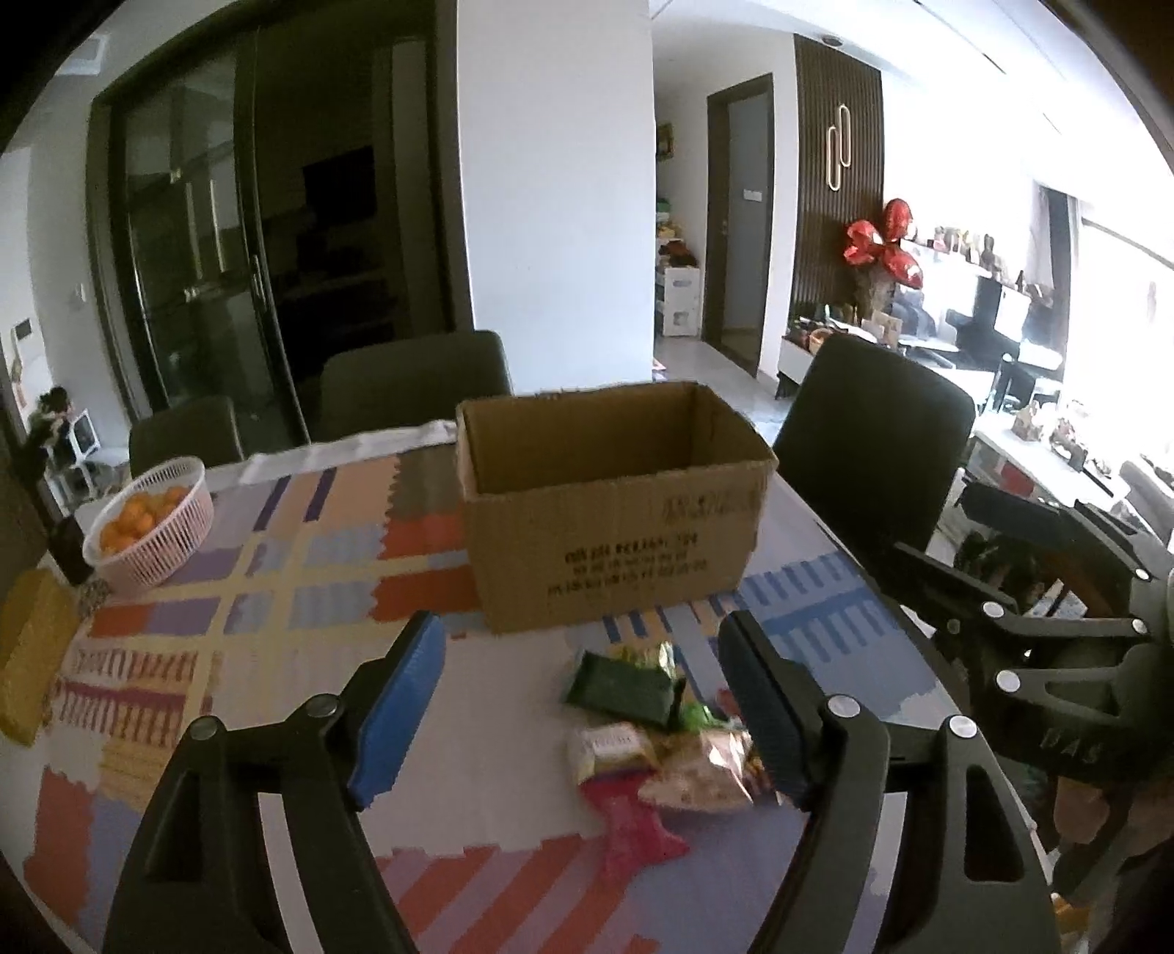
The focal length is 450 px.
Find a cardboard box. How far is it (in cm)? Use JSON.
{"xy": [605, 501], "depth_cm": 30.0}
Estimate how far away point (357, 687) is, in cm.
8.2
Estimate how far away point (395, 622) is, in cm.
38.3
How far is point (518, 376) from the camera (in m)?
1.472
